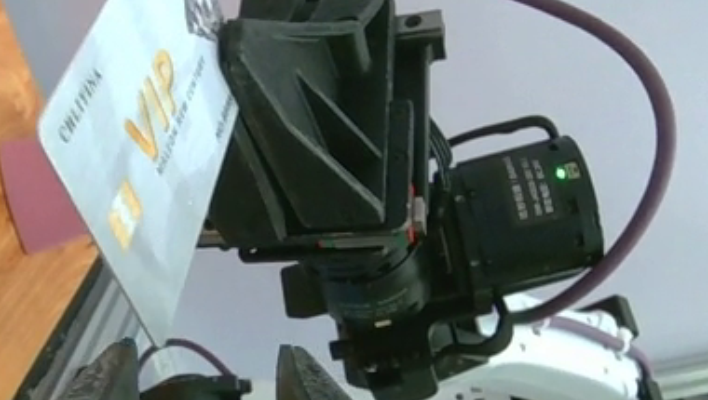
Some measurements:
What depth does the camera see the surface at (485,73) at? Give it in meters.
About 0.792 meters

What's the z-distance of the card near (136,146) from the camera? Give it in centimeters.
About 14.3 centimeters

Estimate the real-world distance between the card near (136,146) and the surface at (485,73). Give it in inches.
About 26.6 inches

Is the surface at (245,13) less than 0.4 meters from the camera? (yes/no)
Yes

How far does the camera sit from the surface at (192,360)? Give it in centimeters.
About 90.8 centimeters

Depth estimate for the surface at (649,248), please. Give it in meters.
About 0.872 meters

